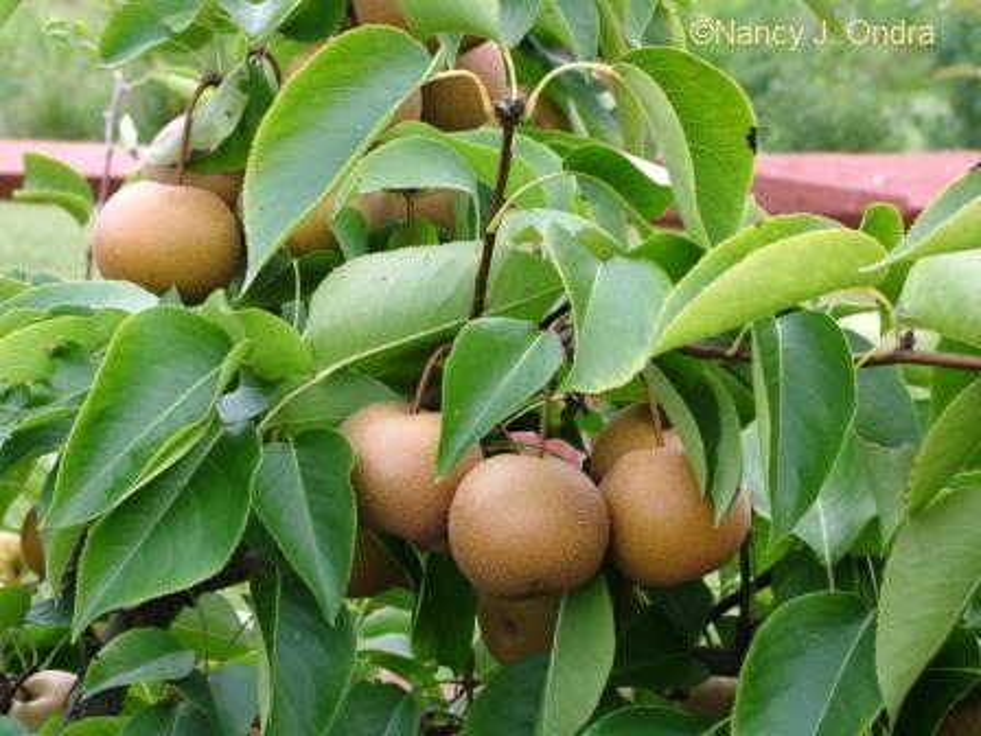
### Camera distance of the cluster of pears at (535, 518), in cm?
132.7 centimetres

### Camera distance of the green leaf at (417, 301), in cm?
138.0 centimetres

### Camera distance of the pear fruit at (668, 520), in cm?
134.2 centimetres

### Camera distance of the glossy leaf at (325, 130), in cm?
134.9 centimetres

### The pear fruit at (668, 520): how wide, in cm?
6.8 centimetres

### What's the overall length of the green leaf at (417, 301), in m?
0.120 metres

